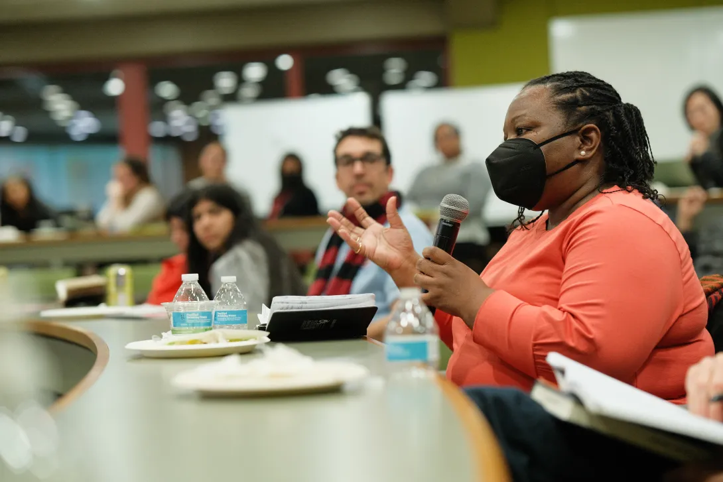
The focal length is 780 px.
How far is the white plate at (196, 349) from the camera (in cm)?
164.7
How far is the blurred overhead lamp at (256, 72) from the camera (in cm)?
905.5
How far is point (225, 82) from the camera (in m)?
9.250
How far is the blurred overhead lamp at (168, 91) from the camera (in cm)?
930.5
